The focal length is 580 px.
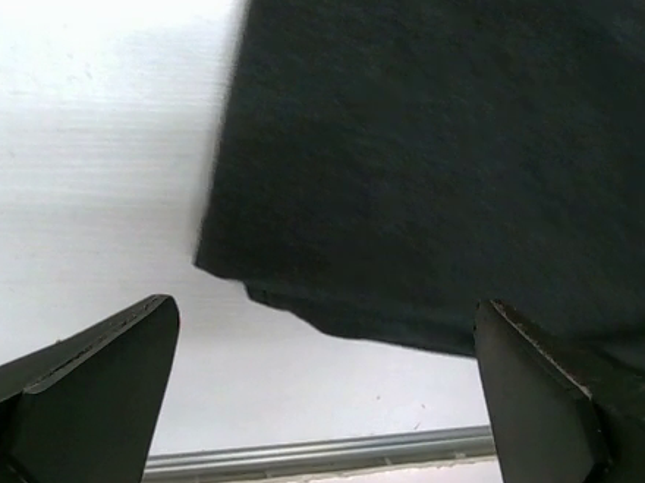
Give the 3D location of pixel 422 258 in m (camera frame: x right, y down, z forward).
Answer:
(0.059, 0.010, 0.337)

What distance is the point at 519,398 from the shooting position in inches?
4.33

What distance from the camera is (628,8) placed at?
31.4 cm

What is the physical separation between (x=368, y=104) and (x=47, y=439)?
9.84 inches

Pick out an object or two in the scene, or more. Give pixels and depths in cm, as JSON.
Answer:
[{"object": "folded cloth", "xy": [516, 169], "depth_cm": 32.6}]

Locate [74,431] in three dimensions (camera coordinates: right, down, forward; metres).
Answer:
(-0.042, 0.032, 0.097)

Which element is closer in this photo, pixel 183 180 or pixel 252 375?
pixel 183 180

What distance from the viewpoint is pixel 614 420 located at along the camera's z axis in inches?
2.78

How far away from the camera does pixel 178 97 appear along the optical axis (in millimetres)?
300

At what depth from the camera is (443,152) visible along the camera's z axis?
31.9 centimetres

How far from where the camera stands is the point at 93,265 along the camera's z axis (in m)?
0.329

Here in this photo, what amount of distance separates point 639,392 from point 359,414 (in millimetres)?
351

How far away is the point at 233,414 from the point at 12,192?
19.8 centimetres

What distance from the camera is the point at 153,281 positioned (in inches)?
13.39

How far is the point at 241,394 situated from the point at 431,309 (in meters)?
0.142

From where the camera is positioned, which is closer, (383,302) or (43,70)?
(43,70)

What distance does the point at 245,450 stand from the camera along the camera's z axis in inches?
16.17

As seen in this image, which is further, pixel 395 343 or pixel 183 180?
pixel 395 343
